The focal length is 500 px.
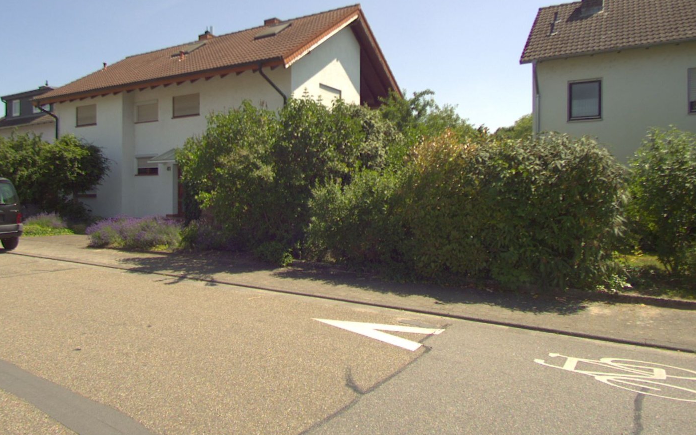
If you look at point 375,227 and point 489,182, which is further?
point 375,227

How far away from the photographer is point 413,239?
8607mm

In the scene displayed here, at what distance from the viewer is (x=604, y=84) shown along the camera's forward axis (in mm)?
16376

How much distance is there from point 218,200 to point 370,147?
399 cm

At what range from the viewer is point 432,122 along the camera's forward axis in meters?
18.9

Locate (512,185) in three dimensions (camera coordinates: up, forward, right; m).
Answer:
(0.47, 7.62, 2.39)

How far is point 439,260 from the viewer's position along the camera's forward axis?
8239mm

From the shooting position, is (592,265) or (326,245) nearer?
(592,265)

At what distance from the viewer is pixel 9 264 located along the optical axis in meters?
10.1

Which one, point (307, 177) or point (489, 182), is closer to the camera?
point (489, 182)

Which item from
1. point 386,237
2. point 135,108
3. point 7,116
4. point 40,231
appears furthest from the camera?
point 7,116

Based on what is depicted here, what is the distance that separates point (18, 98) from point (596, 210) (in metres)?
37.4

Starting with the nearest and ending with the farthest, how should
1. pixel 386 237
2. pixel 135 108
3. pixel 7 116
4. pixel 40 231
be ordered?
pixel 386 237 < pixel 40 231 < pixel 135 108 < pixel 7 116

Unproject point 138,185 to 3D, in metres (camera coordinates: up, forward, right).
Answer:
(1.26, 19.77, -8.69)

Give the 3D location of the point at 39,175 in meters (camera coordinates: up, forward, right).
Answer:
(1.54, 17.85, -11.84)

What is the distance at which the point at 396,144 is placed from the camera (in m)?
13.4

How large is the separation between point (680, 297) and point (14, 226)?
13.1m

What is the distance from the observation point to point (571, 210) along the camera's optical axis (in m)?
7.36

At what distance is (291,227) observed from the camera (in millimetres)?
11783

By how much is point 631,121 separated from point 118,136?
717 inches

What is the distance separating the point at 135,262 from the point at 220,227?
2.80 metres

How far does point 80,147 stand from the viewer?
67.2 ft

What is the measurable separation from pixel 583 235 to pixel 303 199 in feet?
16.1
